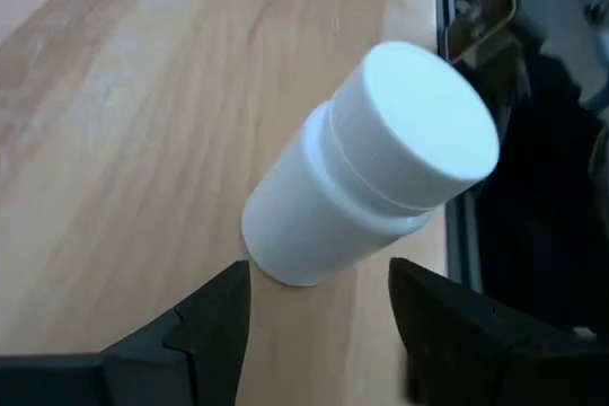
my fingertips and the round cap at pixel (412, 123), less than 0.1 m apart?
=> Yep.
